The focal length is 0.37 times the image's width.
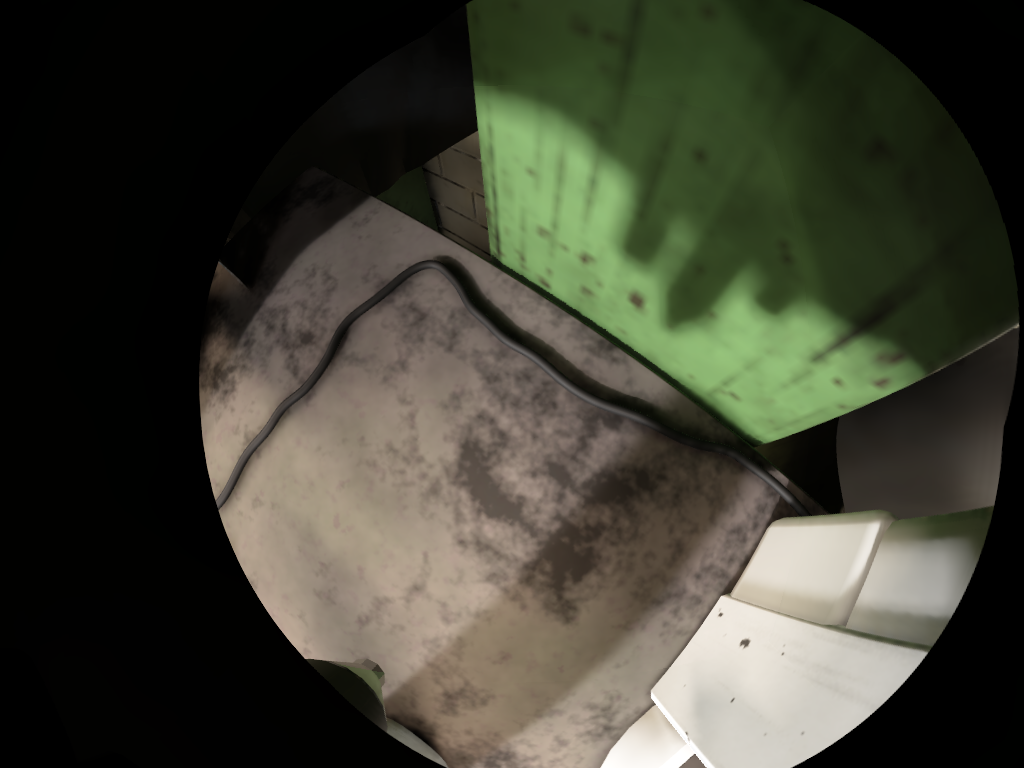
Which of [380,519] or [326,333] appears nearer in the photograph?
[380,519]

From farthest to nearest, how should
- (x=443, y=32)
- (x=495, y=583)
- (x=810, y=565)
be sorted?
(x=443, y=32) → (x=495, y=583) → (x=810, y=565)

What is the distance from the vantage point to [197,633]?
0.01 metres

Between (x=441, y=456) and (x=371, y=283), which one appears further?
(x=371, y=283)

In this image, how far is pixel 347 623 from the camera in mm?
173

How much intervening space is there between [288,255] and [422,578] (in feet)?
0.84

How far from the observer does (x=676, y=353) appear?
0.20 meters

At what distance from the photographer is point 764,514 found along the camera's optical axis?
18.8cm

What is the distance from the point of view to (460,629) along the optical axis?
0.17m

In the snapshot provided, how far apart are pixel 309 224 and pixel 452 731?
375 mm

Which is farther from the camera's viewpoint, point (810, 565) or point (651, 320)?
point (651, 320)

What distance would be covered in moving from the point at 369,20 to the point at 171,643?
0.04 metres

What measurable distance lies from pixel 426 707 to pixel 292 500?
0.478 ft

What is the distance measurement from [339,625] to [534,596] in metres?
0.11

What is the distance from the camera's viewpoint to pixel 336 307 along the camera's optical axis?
0.24m

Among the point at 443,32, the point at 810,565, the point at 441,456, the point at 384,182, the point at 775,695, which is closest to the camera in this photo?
the point at 775,695

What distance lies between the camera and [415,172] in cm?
90.7

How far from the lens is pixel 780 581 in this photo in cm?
13.5

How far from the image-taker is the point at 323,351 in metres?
0.23

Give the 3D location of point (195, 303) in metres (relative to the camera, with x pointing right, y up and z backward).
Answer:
(-0.015, 0.004, -0.014)

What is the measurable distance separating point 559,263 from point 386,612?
0.719 feet

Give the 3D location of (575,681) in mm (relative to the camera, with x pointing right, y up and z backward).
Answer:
(35, -163, -162)

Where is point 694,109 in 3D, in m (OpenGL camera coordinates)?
(0.056, 0.084, -0.086)
